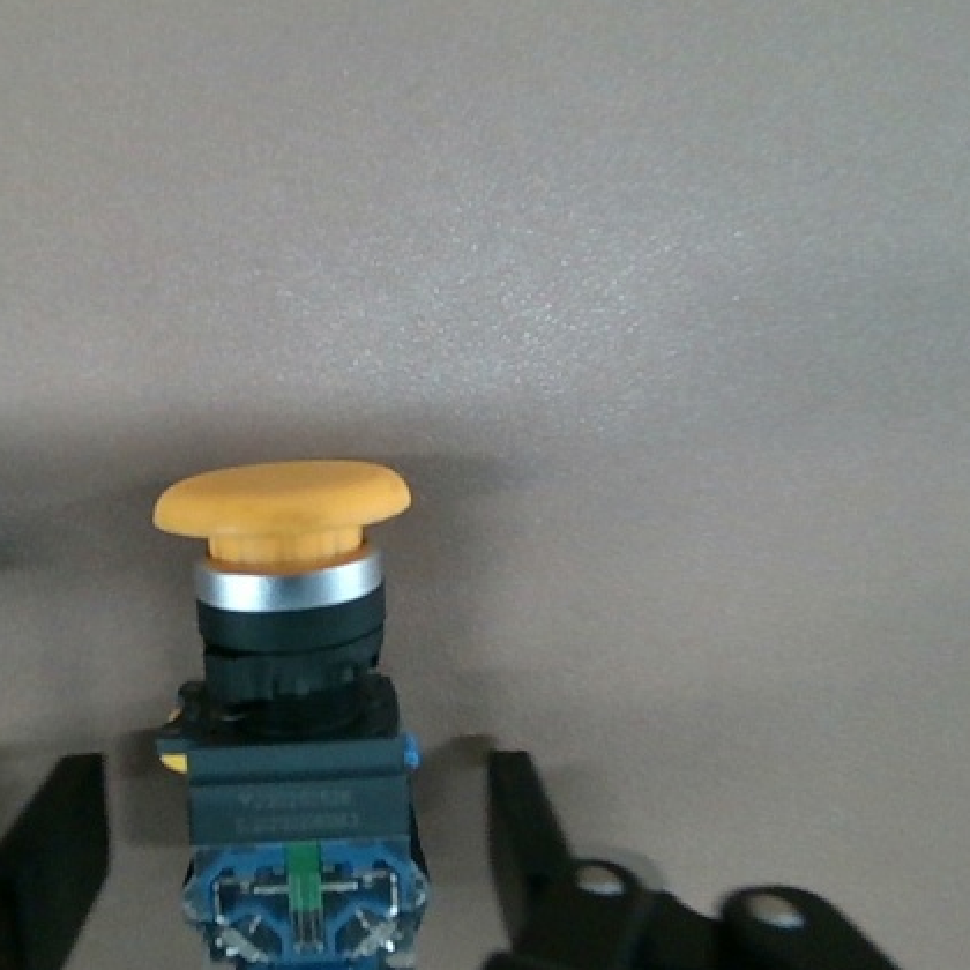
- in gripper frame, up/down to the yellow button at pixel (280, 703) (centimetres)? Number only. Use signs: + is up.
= 2.6
